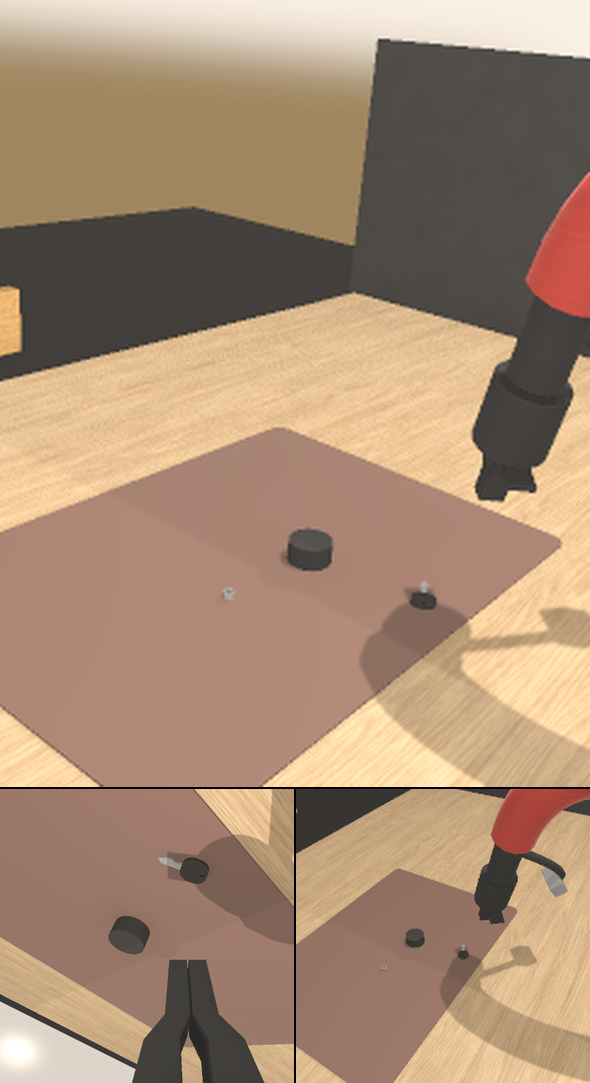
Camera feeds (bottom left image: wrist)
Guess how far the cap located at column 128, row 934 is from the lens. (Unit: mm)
approx. 285mm
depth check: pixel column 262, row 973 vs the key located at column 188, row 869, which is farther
pixel column 262, row 973
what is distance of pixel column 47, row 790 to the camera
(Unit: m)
approx. 0.209m
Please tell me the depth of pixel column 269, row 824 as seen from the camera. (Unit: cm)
approx. 17.6cm
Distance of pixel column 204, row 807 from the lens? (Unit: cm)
approx. 18.0cm
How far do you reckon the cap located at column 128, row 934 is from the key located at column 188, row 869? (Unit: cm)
approx. 9.9cm
